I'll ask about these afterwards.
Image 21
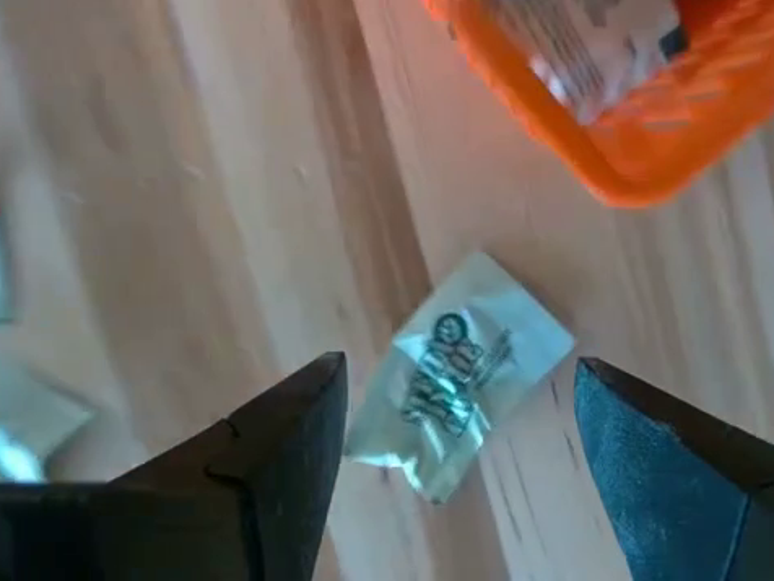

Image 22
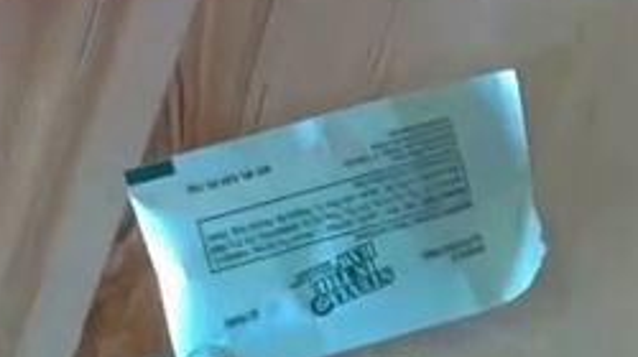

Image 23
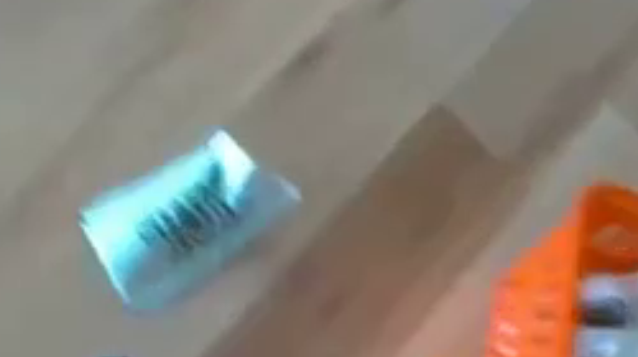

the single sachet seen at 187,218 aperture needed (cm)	3.7
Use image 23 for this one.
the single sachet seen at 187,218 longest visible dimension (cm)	6.2
